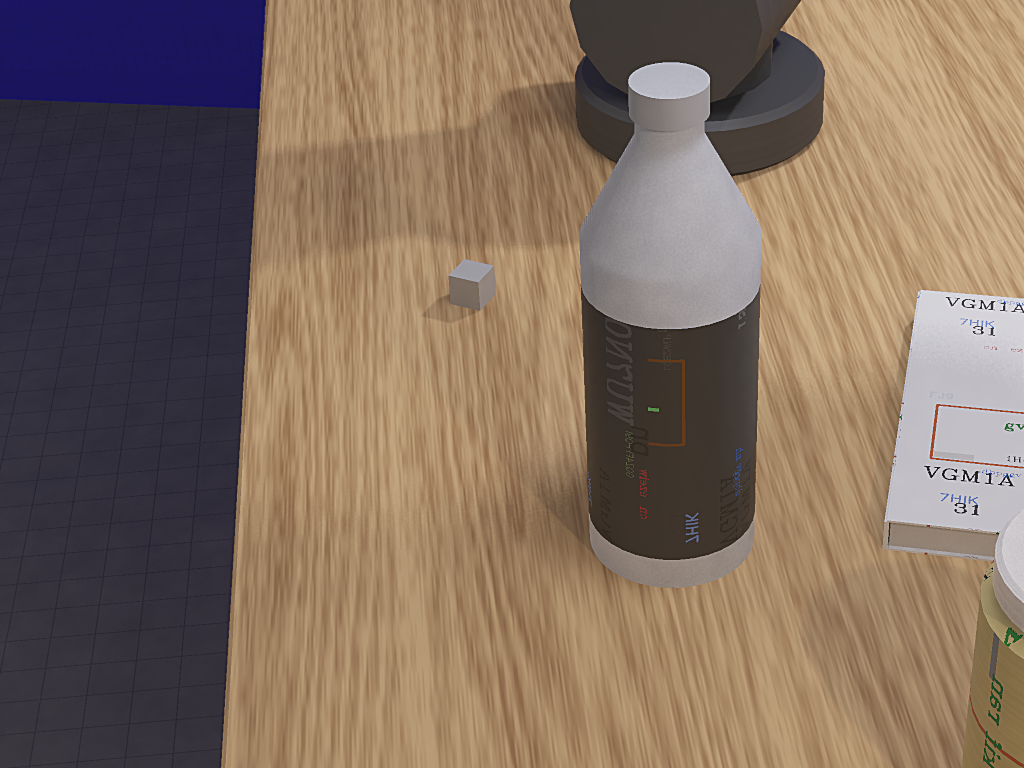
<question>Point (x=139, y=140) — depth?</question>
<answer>Around 126.6 in</answer>
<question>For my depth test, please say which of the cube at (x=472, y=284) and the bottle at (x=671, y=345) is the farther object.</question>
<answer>The cube</answer>
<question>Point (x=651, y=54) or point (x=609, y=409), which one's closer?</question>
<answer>Point (x=609, y=409)</answer>
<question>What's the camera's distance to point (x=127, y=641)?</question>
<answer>Around 88.1 in</answer>
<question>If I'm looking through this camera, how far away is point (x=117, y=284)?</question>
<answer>Around 112.6 in</answer>
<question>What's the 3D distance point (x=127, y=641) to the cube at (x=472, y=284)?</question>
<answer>Around 52.6 in</answer>
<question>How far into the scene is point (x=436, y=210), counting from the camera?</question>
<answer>Around 43.4 in</answer>
